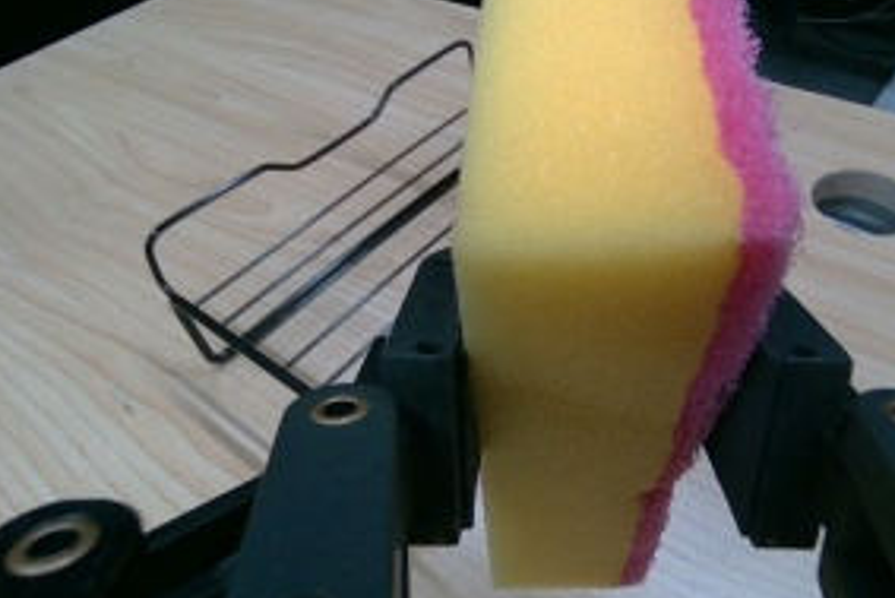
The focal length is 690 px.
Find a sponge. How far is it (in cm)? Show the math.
Pixel: (630, 204)
Endpoints: (453, 242), (792, 242)
Size in the image = 792 - 453 = 339 px
True size ≈ 3.1 cm
Depth = focal length × true size / size in the image = 690 × 3.1 / 339 = 6.3 cm
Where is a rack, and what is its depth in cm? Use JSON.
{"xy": [286, 254], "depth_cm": 33.2}
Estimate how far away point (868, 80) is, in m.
1.60
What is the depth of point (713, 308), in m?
0.07
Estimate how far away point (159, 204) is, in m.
0.36
